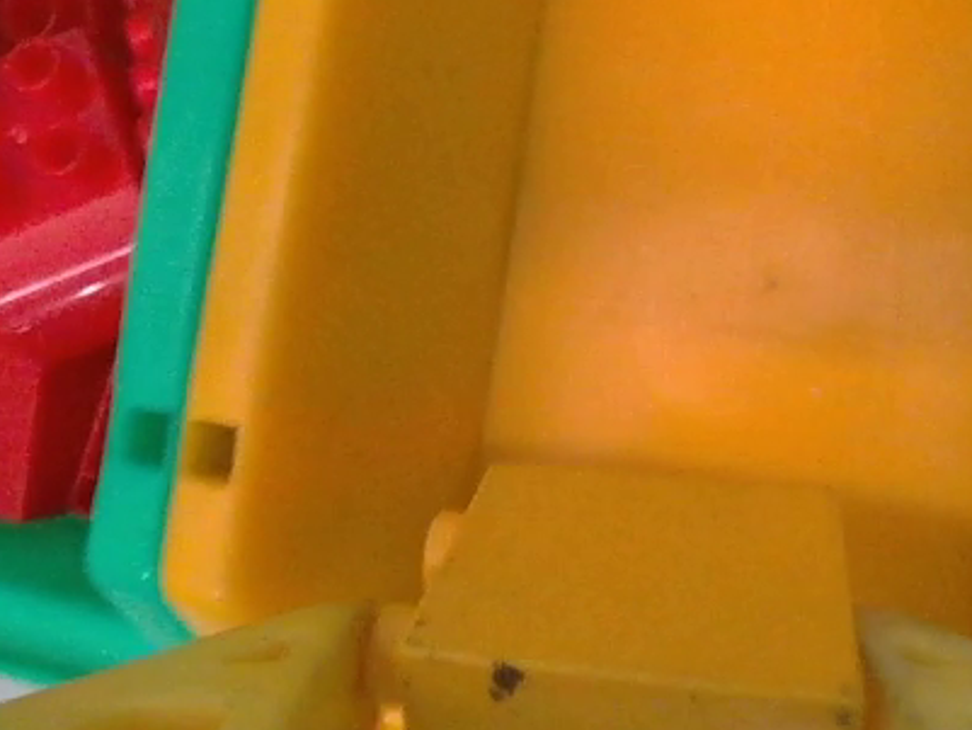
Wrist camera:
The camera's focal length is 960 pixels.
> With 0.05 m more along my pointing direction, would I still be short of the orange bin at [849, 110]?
Yes
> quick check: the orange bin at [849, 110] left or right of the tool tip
right
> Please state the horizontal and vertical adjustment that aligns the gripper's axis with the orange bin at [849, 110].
0.044 m to the right, 0.028 m up
